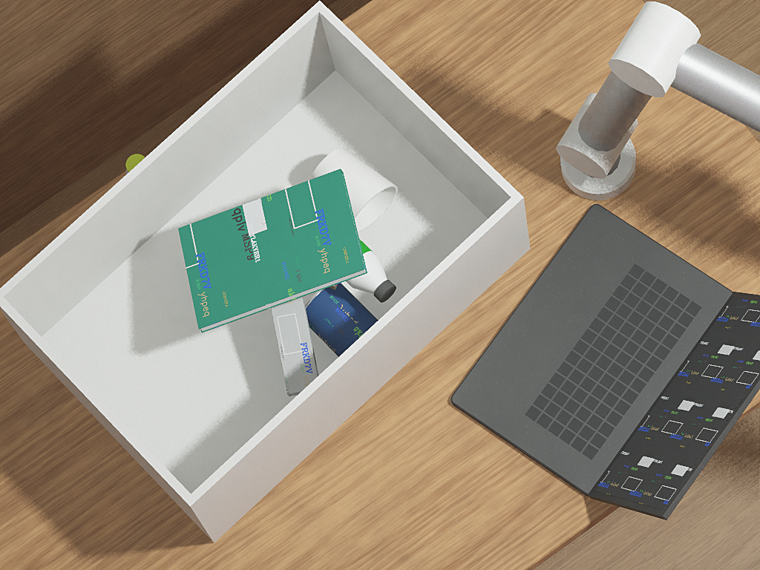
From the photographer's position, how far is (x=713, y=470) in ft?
15.763

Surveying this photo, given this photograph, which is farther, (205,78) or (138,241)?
(205,78)

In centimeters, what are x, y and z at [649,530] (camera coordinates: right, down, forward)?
(43.6, 39.6, 478.5)

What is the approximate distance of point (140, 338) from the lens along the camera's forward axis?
162.91 inches

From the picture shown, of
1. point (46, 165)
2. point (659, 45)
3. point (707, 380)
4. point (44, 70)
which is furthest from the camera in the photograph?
point (46, 165)

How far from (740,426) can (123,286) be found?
117.7 cm

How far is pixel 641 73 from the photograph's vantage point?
11.764 feet

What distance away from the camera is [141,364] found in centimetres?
412.7

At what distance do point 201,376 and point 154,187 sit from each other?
0.275m

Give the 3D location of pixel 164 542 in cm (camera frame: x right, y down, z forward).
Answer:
(-29.5, 35.3, 405.0)

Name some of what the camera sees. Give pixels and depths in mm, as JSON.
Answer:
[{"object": "cup", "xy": [360, 186], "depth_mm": 4085}, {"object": "book", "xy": [272, 251], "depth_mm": 4000}]

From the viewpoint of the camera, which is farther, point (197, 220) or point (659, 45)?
point (197, 220)

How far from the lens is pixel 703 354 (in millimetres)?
4017

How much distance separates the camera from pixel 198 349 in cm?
412.6

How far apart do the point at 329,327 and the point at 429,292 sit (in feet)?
0.626

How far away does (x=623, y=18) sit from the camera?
13.850 feet

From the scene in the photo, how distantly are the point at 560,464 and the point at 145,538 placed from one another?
57.6cm

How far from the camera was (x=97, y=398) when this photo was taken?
12.761 ft
